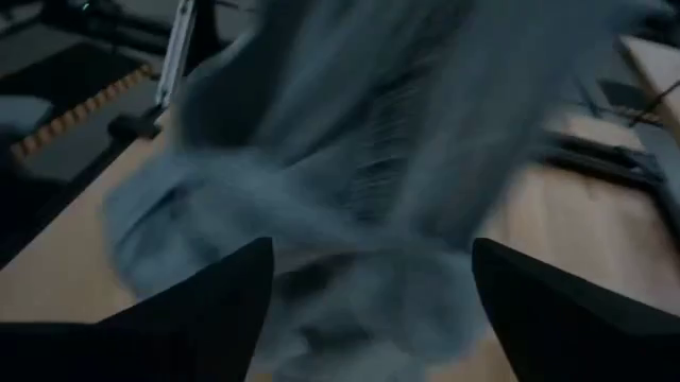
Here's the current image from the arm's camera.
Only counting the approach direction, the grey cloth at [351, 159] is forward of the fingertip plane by 1.6 cm.
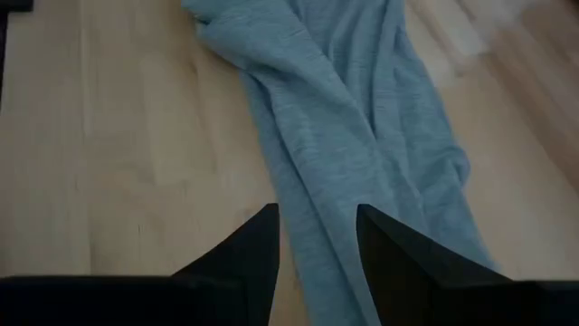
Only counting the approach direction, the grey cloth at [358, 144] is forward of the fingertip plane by 14.0 cm.
